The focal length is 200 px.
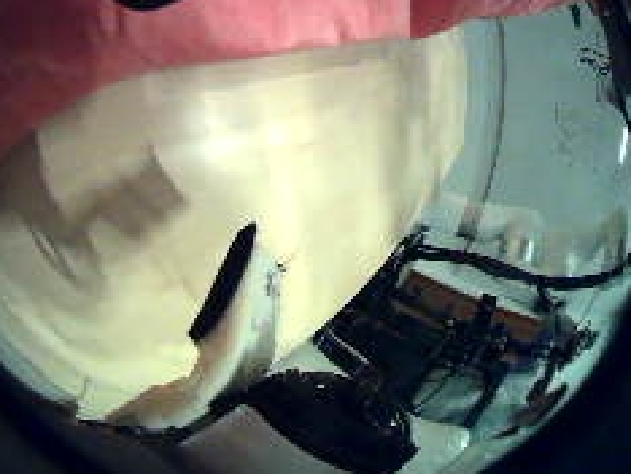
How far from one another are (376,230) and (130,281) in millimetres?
233

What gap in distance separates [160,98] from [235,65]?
0.037 m

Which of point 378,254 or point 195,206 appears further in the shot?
point 378,254

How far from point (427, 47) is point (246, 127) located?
292 millimetres

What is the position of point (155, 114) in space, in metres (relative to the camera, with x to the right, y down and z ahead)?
(-0.062, -0.041, 0.053)

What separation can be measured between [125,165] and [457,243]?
1764mm

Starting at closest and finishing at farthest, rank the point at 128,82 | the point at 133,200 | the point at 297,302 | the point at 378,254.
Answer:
the point at 128,82 < the point at 133,200 < the point at 297,302 < the point at 378,254

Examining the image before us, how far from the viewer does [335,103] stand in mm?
113

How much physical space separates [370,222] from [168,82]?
0.709 ft

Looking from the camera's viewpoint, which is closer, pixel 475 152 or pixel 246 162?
pixel 246 162

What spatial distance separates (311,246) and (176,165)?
0.377 ft

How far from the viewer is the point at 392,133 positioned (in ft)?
0.599

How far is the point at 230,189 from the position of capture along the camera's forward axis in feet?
0.310

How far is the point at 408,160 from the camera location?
24.1 centimetres

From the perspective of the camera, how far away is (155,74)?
1.72 inches

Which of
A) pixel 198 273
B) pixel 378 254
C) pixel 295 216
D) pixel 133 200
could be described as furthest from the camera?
pixel 378 254

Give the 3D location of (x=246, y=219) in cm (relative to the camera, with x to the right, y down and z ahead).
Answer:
(-3.7, -0.8, 11.1)

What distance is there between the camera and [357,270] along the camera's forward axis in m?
0.261

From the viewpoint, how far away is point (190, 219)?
88 mm

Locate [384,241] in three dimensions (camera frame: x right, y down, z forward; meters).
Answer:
(0.094, 0.009, 0.287)

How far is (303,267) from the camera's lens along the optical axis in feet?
0.568

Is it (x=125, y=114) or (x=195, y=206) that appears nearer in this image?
(x=125, y=114)

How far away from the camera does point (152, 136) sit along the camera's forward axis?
0.188 ft
